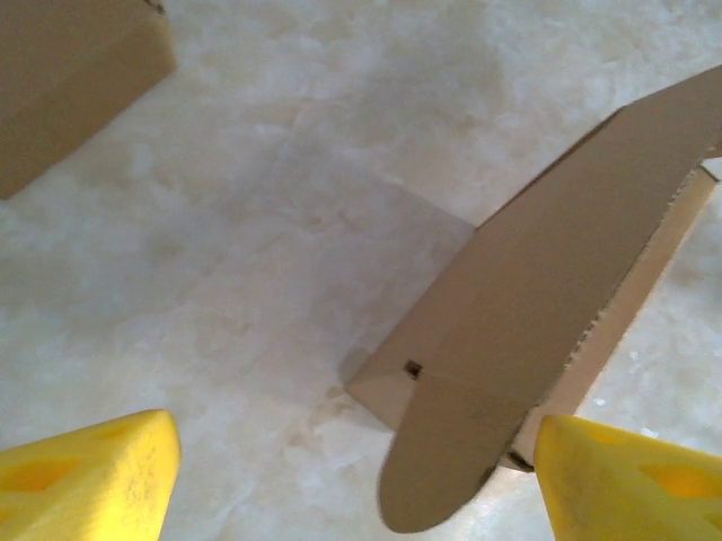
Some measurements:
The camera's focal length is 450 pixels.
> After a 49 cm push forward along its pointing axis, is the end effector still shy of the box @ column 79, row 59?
No.
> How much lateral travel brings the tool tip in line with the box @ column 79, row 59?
16.2 cm to the left to line up with the box @ column 79, row 59.
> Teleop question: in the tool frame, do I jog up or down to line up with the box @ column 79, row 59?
To aim directly at the box @ column 79, row 59, the end effector must shift, in its own frame, up.
